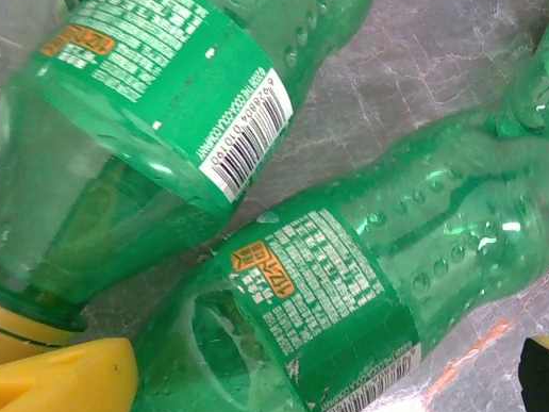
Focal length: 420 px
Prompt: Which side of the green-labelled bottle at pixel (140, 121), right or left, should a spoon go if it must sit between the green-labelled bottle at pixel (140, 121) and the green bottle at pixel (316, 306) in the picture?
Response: Right

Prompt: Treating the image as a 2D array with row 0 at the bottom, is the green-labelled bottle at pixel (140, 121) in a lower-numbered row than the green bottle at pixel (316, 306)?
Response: No

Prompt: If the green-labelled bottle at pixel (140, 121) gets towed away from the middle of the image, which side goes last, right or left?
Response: Right

